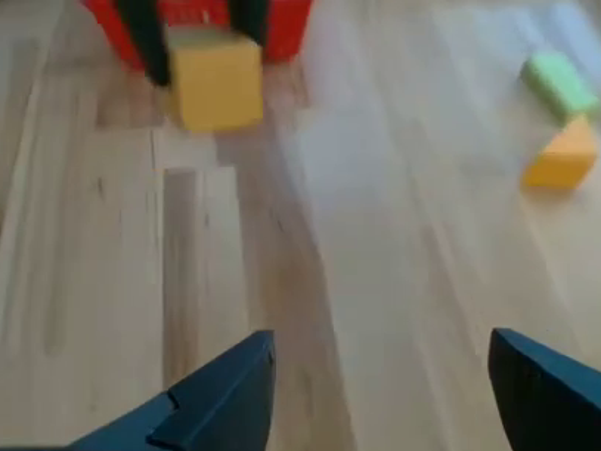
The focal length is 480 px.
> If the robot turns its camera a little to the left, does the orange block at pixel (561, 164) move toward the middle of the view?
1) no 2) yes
1
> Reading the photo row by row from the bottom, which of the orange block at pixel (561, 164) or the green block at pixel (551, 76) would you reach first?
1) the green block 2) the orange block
2
